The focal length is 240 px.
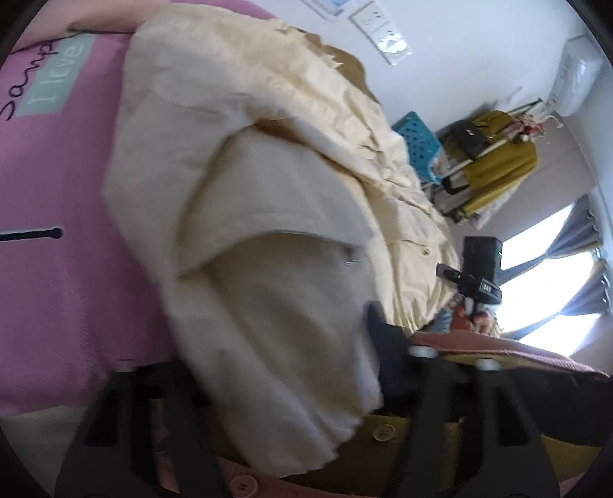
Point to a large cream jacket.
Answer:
(268, 238)

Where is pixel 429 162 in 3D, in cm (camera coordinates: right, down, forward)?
(50.4, -35.2, 83.1)

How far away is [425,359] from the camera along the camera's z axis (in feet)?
0.25

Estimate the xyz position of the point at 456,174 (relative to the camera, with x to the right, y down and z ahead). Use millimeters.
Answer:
(826, -408, 1070)

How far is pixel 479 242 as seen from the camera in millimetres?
345

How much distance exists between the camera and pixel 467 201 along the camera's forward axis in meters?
1.02

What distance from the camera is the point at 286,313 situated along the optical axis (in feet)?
0.29

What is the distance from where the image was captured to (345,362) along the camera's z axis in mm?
85

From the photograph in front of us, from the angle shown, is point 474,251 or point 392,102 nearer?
point 474,251

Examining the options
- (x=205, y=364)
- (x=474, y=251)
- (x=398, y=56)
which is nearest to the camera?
(x=205, y=364)

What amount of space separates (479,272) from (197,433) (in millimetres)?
435

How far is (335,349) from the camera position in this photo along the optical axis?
0.285 ft

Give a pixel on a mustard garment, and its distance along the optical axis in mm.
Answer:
(498, 169), 866 mm

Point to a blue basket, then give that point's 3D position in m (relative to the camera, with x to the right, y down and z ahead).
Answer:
[418,142], at (0.473, -0.448, 0.850)

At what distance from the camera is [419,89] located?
694 mm

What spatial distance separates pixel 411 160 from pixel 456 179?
425 mm

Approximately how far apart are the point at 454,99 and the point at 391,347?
121.9 cm

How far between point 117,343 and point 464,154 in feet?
4.73

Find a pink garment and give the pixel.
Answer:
[58, 230]

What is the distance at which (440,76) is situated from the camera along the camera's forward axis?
0.62 meters

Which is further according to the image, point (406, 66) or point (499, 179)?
point (499, 179)
